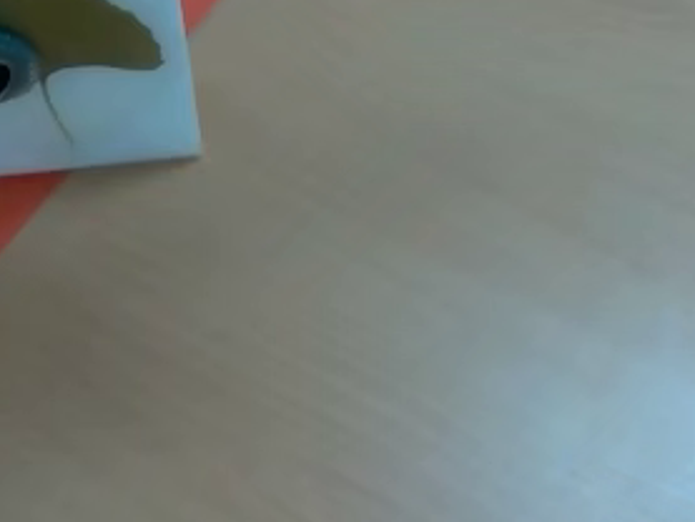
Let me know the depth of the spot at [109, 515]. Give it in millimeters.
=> 286 millimeters
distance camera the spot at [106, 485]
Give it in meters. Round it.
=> 0.29 meters
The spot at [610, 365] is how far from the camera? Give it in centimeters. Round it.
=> 30 centimeters
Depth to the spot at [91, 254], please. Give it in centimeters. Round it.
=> 33 centimeters
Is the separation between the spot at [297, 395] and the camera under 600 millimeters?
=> yes
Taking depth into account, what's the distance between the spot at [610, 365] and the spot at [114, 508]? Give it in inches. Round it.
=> 6 inches
